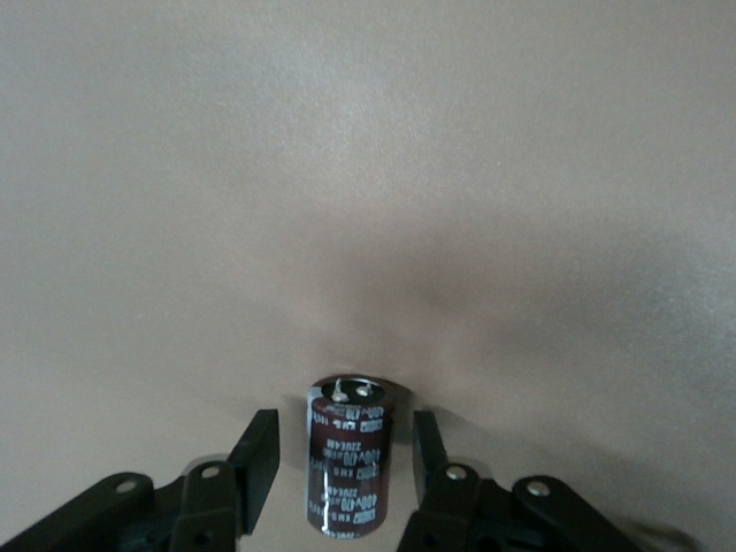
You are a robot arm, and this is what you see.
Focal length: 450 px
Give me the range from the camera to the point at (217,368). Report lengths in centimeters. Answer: Close to 17.4 centimeters.
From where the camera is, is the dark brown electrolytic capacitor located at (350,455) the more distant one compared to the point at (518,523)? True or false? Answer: true
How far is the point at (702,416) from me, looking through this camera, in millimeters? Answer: Roughly 143 millimeters.
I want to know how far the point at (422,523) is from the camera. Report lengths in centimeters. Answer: The point at (422,523) sits about 8.9 centimeters away.
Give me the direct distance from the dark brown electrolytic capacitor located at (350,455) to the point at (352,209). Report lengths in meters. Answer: Looks like 0.080 meters.
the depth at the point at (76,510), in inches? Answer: That's 3.9 inches.
